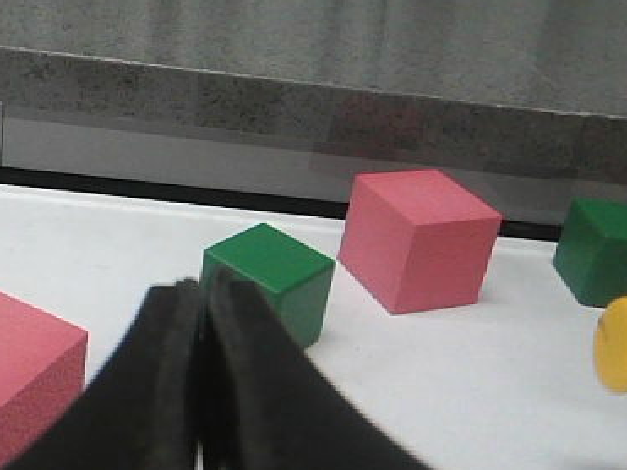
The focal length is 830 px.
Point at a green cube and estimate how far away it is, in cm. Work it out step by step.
Location: (291, 271)
Edge pixels: (219, 244), (325, 307)
Span in the image = sqrt((325 - 219)^2 + (307 - 244)^2) = 123 px
True span ≈ 6.3 cm
Depth = focal length * true span / span in the image = 830 * 6.3 / 123 = 42.5 cm
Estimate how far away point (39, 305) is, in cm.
44.0
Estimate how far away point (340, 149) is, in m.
0.544
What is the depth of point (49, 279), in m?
0.461
